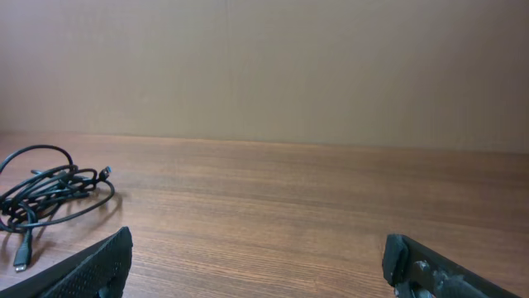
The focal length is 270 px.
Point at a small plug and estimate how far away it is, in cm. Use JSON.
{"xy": [22, 257], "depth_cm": 32.9}
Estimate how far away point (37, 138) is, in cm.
74.3
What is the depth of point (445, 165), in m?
0.51
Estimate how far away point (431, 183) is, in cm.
45.9
